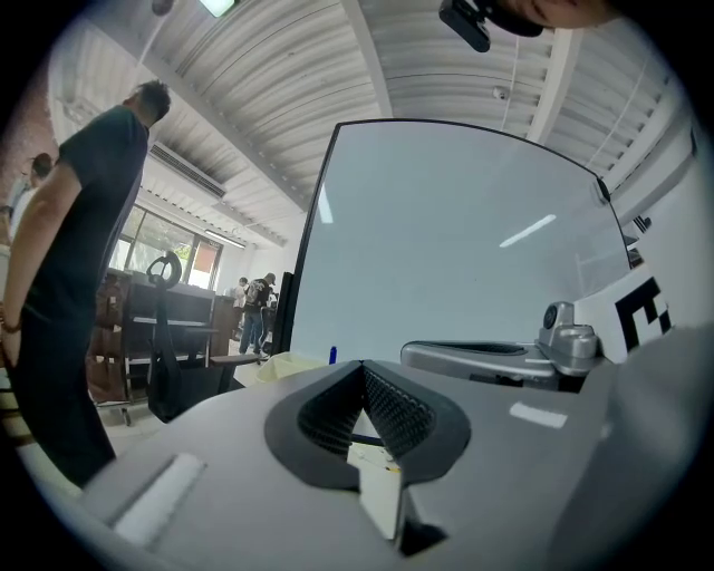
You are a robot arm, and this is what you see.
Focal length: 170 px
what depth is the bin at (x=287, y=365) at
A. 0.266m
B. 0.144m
A
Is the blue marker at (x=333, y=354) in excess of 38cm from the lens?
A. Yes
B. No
B
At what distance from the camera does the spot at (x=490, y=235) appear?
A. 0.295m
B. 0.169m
A
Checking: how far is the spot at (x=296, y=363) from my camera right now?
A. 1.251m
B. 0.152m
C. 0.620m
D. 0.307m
D
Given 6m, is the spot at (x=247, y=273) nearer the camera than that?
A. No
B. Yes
B
